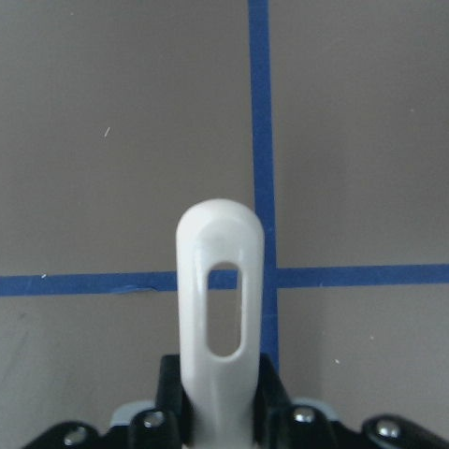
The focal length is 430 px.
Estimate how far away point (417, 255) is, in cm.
21.5
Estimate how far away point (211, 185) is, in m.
0.213
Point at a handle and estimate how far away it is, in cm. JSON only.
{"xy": [220, 231], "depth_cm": 12.9}
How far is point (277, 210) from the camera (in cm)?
21.3
